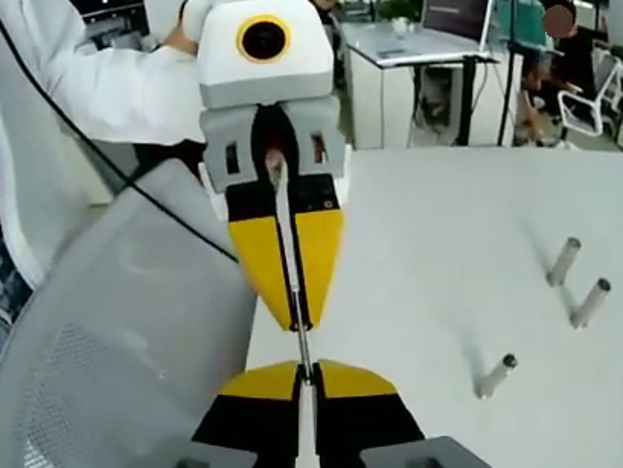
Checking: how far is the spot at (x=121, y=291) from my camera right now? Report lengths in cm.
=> 23.8
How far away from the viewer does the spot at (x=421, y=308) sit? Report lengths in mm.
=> 320
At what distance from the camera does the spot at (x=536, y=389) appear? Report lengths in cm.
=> 22.5
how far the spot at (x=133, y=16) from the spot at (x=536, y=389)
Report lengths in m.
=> 5.330
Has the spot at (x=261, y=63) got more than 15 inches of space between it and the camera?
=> No.
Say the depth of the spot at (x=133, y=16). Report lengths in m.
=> 3.348
